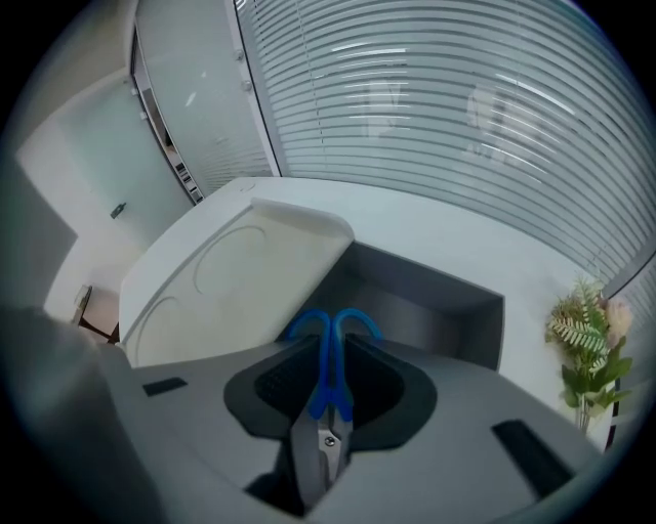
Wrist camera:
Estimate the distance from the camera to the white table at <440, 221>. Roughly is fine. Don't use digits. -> Twenty-one centimetres
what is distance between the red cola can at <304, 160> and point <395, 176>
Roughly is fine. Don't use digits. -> No red cola can in view
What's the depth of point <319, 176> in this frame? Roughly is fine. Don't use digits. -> Forty centimetres
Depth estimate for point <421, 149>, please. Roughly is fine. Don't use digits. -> Twenty-three centimetres
